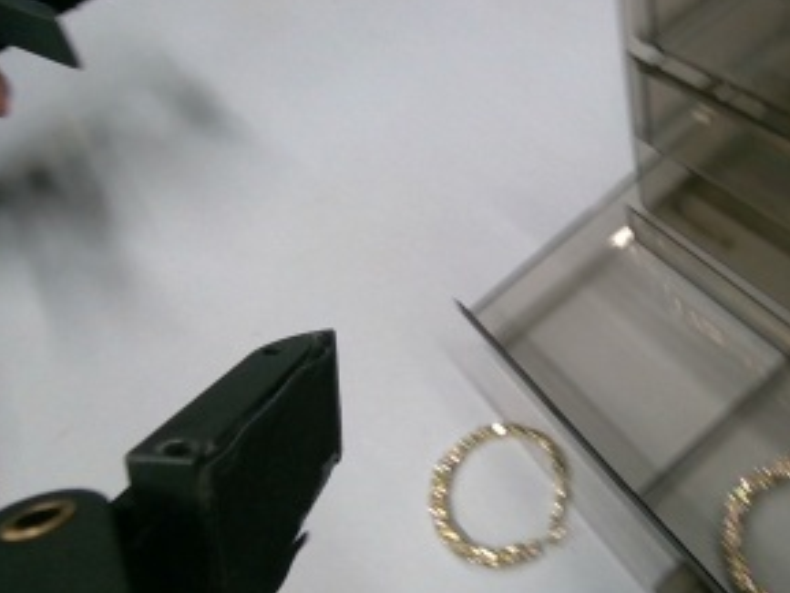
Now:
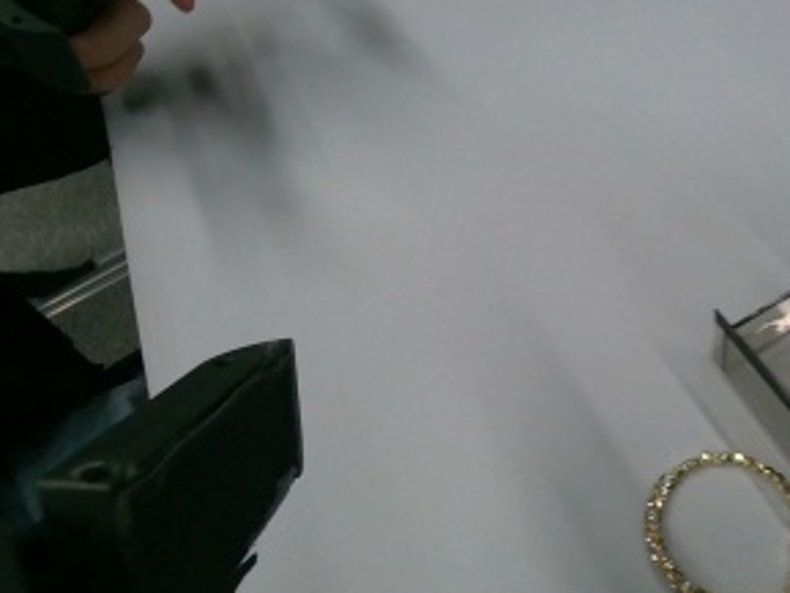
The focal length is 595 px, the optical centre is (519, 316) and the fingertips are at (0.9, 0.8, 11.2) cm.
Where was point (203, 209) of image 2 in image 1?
[43, 295]
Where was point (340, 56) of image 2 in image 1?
[169, 137]
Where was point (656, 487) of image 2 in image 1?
[443, 467]
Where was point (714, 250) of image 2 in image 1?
[485, 250]
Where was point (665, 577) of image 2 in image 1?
[452, 545]
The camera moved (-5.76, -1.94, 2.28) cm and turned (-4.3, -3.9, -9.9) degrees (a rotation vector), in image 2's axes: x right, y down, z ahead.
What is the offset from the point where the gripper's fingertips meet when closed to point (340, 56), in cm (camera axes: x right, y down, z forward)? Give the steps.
In image 1: (169, 137)
Lens distortion: small
Corrected for the turn = (169, 137) rotated by (4.3, 3.9, 9.9) degrees = (251, 40)
Shift in x = 251 - 340 = -89 px
Pixels from centre = 251 - 519 = -268 px
Depth = (focal length * move right - pixels from centre * move ahead) / shift = (595 * (-5.76) - (-268) * 2.28) / (-89) = (-3427.2 - (-611.04)) / (-89) = -2816.16 / (-89) = 31.6 cm
Right of the camera: about -9.6 cm
Down from the camera: about -14.0 cm
From the fingertips = (right, down, depth) - fingertips = (-9.6, -14.0, 31.6) - (0.9, 0.8, 11.2) = (-10.5, -14.8, 20.4) cm
Would closing now pinch that exact spot? no
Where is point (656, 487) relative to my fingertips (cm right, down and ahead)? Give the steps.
In image 1: (443, 467)
Lens distortion: small
Corrected for the turn = (443, 467) rotated by (4.3, 3.9, 9.9) degrees = (464, 408)
Shift in x = 464 - 656 = -192 px
Pixels from centre = 464 - 519 = -55 px
Depth = (focal length * move right - pixels from centre * move ahead) / shift = (595 * (-5.76) - (-55) * 2.28) / (-192) = (-3427.2 - (-125.4)) / (-192) = -3301.8 / (-192) = 17.2 cm
Right of the camera = (x - centre x) * depth / focal length = (656 - 519) * 17.2 / 595 = 4.0 cm
Down from the camera = (y - centre y) * depth / focal length = (487 - 316) * 17.2 / 595 = 4.9 cm
From the fingertips = (right, down, depth) - fingertips = (4.0, 4.9, 17.2) - (0.9, 0.8, 11.2) = (3.1, 4.1, 6.0) cm
Would closing now pinch that exact spot? no
